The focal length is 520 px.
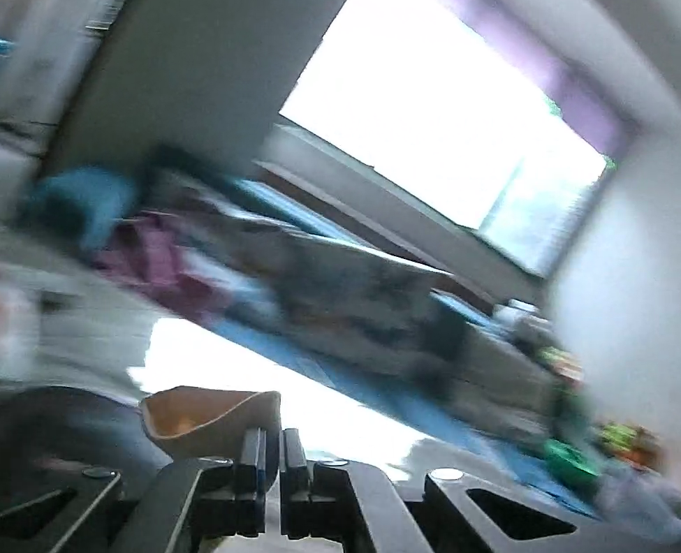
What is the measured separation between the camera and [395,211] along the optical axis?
9.114 feet

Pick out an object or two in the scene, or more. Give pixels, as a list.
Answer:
- cloth [209,422]

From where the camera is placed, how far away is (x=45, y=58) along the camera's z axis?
3119 mm

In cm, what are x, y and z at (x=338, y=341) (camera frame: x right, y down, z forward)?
(-0.6, 24.1, 192.1)

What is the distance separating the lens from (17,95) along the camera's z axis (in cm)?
313.9

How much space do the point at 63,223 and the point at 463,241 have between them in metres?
2.266

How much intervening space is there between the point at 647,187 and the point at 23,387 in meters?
3.210

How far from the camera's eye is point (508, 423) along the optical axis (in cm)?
212.7

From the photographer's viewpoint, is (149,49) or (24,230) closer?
(24,230)

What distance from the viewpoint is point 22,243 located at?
1.779 ft

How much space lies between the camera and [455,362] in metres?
2.261

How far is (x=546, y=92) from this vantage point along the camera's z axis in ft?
9.157

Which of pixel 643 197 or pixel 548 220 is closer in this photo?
pixel 643 197

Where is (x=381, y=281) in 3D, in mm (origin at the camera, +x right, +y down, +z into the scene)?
(157, 17, 2010)

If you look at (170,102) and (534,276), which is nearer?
(170,102)

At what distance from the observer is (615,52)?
233.1 cm

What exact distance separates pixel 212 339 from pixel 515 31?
108.98 inches

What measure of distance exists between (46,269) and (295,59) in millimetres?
1613
